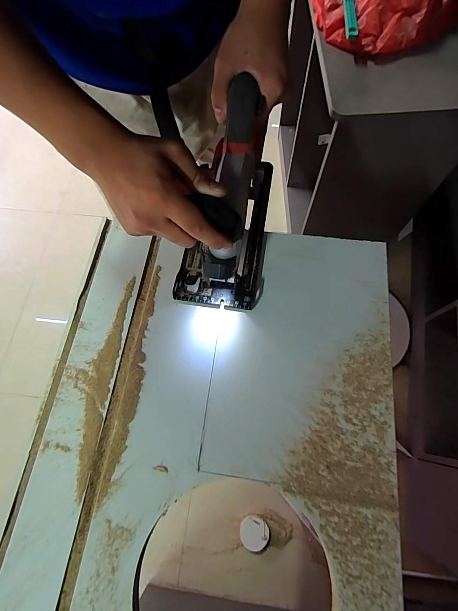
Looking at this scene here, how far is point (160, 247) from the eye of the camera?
0.42 m

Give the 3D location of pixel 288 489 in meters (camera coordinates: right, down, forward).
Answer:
(0.060, 0.187, 0.311)

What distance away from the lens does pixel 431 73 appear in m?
0.62

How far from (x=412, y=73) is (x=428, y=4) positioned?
12.3 cm

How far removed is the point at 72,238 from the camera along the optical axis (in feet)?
4.49

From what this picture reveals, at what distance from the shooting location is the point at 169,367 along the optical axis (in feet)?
1.18

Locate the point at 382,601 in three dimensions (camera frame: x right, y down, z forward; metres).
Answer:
(0.140, 0.269, 0.278)

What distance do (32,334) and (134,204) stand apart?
3.973 ft

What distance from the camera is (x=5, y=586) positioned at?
0.29 m

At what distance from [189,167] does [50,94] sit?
129mm

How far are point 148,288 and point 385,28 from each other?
715 mm

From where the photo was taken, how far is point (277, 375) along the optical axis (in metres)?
0.35

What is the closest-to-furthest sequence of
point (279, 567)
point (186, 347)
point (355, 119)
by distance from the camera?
point (186, 347) < point (355, 119) < point (279, 567)

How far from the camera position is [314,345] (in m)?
0.36

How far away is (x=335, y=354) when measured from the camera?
1.170ft

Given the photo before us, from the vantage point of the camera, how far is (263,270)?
0.40 m

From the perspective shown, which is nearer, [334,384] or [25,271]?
[334,384]

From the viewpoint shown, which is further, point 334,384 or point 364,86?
point 364,86

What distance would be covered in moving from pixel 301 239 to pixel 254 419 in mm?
240

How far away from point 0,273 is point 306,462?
1.43 meters

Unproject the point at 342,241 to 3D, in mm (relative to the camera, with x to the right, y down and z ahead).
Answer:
(151, -86, 407)

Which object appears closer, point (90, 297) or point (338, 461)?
point (338, 461)

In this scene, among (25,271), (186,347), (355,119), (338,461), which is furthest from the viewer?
(25,271)
